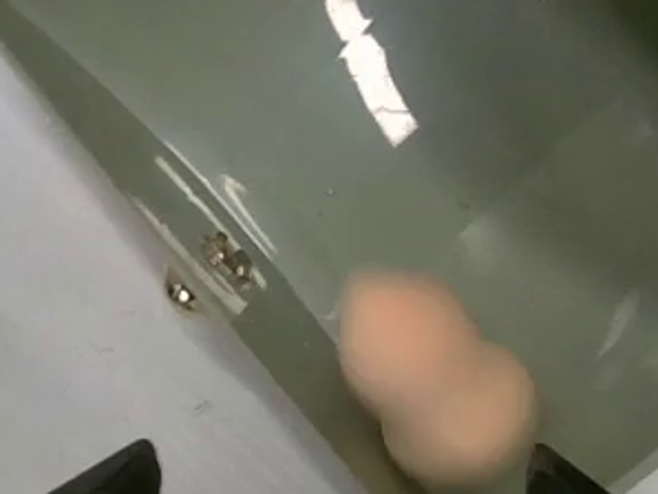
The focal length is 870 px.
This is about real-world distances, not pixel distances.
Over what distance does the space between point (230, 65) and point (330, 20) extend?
0.035m

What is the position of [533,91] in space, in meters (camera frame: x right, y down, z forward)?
(0.064, -0.048, 0.274)

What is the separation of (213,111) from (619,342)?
15.0cm

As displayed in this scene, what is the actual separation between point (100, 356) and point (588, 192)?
0.560 feet

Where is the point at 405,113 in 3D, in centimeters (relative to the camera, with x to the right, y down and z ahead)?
(2.5, -4.2, 28.4)

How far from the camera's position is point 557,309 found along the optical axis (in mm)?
267

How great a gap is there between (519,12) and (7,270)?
0.193 metres

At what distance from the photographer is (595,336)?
0.264m

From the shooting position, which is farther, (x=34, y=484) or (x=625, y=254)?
(x=34, y=484)

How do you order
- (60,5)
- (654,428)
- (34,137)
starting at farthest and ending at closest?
(34,137), (60,5), (654,428)

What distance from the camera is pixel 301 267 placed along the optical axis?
28.7cm

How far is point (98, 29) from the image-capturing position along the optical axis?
26.6 centimetres

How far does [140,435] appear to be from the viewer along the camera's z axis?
0.293 metres

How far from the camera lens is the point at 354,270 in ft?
0.925

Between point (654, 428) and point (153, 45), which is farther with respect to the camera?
point (153, 45)

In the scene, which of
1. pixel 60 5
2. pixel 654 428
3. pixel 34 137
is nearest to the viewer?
pixel 654 428

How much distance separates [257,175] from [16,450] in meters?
0.128

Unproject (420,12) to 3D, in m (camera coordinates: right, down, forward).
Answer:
(0.029, -0.073, 0.284)

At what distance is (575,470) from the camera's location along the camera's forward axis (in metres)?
0.125

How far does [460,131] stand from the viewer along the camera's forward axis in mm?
280

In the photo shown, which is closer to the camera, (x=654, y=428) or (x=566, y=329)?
(x=654, y=428)

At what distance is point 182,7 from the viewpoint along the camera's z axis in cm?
27.4

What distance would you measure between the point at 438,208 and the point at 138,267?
10.4cm
